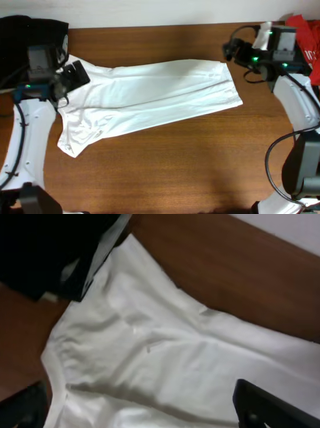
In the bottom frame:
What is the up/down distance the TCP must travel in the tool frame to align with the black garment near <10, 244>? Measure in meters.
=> up 0.054 metres
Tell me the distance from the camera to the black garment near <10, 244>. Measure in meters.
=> 0.245 metres
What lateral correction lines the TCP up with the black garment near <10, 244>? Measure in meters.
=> left 0.168 metres
